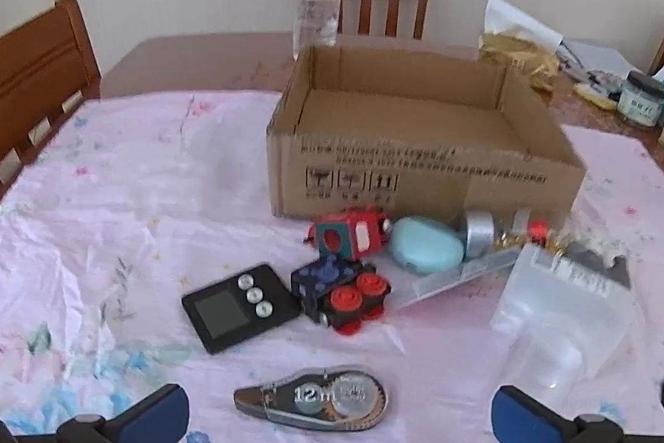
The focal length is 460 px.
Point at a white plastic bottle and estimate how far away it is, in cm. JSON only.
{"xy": [565, 309], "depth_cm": 25.7}
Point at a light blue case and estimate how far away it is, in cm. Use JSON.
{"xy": [425, 252], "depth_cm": 33.1}
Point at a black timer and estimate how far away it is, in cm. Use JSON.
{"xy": [238, 306], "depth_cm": 30.0}
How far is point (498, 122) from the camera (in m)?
0.509
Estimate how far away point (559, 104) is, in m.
0.612
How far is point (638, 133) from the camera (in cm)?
58.3
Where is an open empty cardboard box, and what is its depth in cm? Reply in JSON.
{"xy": [428, 154], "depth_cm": 32.3}
